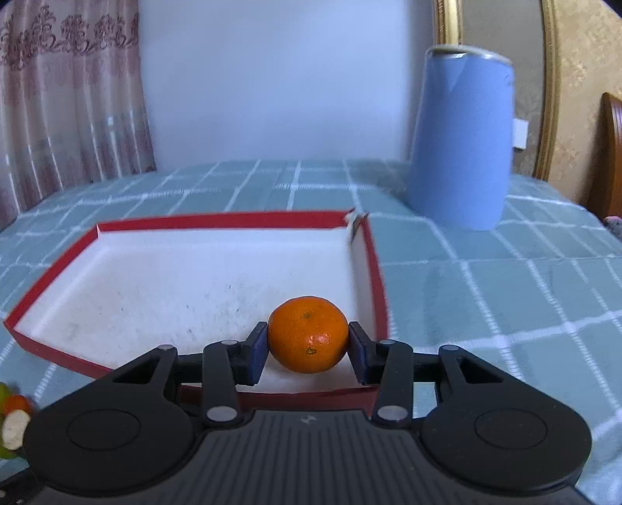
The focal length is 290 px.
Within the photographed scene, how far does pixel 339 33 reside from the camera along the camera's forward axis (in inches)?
29.25

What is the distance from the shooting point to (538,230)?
32.6 centimetres

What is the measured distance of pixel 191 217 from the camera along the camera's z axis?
0.292 metres

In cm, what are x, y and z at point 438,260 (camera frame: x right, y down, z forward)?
(13.1, 0.3, 27.2)

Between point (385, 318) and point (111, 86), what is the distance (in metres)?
1.411

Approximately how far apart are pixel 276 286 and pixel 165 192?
34.4 cm

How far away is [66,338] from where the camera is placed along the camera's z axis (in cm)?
18.5

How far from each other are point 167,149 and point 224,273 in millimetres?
1192

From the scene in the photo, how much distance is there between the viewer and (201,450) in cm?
4.4

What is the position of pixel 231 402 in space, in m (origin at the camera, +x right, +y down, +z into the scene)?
(-0.018, 0.034, 0.061)

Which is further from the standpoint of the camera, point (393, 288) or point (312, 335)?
point (393, 288)

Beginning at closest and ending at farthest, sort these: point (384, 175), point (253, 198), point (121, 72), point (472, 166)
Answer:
point (472, 166)
point (253, 198)
point (384, 175)
point (121, 72)

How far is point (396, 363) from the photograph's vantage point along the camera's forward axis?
0.080m

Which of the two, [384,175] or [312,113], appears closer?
[384,175]

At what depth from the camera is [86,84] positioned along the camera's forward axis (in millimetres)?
786

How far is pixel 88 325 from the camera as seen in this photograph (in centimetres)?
20.0

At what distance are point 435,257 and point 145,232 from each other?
319 mm
